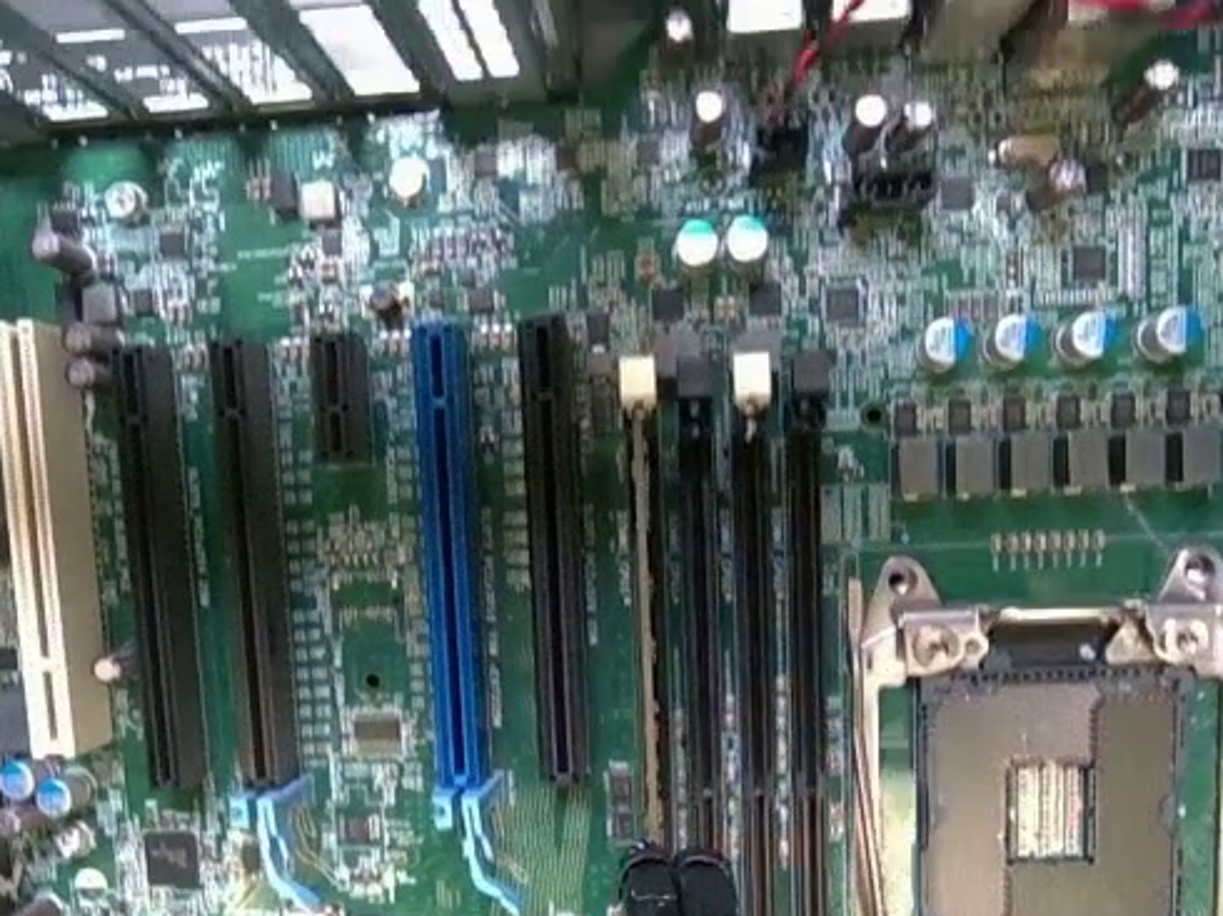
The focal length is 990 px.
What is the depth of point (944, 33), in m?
0.171
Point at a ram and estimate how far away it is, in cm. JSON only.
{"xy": [647, 615], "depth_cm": 18.6}
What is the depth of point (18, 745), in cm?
20.6
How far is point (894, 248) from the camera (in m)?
0.187
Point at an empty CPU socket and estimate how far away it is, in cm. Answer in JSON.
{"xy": [1049, 787], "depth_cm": 19.3}
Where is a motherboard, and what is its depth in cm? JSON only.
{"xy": [363, 615], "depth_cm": 20.2}
